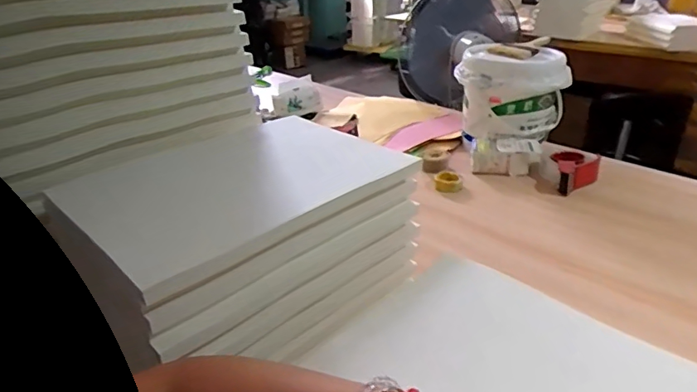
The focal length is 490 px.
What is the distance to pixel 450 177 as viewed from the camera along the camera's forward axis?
3.674ft

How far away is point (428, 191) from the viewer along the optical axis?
110.9cm

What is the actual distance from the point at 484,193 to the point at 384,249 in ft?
1.74

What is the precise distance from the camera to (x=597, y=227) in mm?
968

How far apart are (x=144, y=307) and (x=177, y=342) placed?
5.4 cm

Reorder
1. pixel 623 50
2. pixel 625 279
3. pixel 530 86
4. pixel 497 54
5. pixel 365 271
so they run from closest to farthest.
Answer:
pixel 365 271 → pixel 625 279 → pixel 530 86 → pixel 497 54 → pixel 623 50

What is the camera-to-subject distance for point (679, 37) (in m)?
2.17

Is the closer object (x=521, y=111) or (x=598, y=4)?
(x=521, y=111)

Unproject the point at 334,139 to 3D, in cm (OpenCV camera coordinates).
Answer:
(-2.0, -7.9, 68.1)

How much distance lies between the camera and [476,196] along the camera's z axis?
1.08m

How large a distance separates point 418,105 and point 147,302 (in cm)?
121.5

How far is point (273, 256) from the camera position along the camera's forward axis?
0.51 meters

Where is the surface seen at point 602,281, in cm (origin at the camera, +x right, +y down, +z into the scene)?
(44.7, 15.1, 85.7)

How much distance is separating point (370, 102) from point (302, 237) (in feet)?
3.48

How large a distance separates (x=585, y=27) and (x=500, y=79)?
1.81 meters

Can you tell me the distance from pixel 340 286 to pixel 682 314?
583 millimetres

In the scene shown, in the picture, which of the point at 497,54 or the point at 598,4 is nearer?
the point at 497,54

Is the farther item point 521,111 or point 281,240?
point 521,111

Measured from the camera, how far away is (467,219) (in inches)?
39.07

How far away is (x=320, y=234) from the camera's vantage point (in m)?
0.55

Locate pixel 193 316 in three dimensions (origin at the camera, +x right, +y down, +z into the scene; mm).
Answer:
(-145, 113, 457)

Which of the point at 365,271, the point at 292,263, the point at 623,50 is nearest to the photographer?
the point at 292,263

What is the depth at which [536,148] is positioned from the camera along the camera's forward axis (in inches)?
47.03
